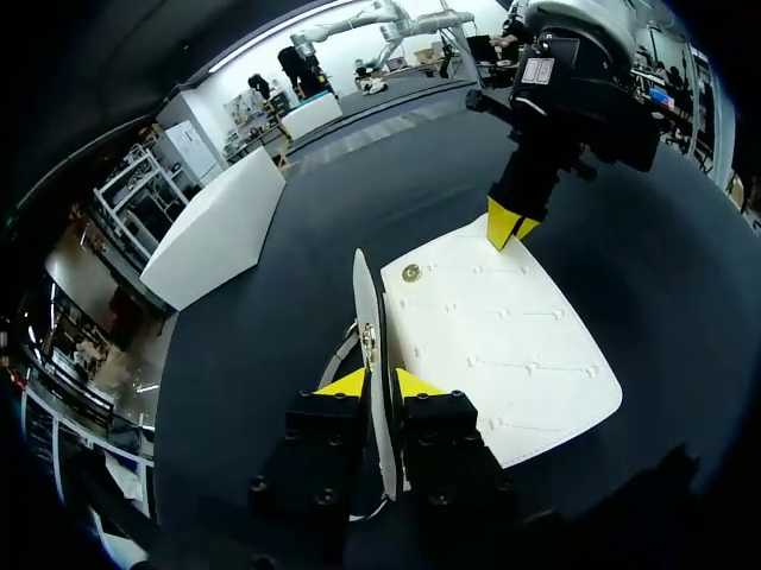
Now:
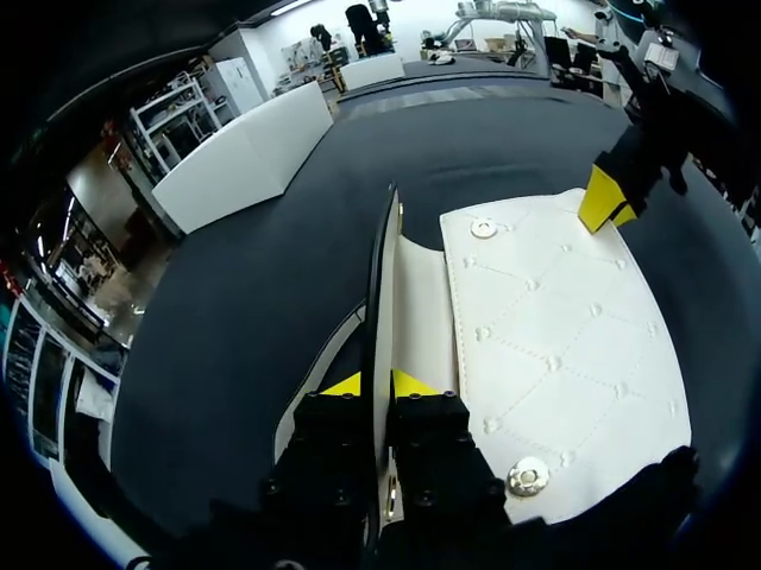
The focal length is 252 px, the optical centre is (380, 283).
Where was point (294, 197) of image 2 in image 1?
[267, 264]
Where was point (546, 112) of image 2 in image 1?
[474, 123]
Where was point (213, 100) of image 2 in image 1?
[169, 168]
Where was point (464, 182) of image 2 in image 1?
[404, 221]
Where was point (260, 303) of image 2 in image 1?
[262, 360]
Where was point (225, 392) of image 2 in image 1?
[251, 437]
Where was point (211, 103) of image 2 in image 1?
[167, 172]
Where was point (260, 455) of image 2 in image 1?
hidden
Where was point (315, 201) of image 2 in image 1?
[286, 265]
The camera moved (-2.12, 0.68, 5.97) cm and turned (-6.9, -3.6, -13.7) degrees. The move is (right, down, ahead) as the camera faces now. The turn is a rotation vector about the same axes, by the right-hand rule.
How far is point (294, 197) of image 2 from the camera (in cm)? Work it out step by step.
In image 1: (267, 264)
Lens distortion: too large to triangulate
Depth by eye ≈ 37.1 cm
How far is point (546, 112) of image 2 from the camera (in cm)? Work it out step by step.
In image 1: (474, 123)
Lens distortion: too large to triangulate
Depth by eye ≈ 39.0 cm
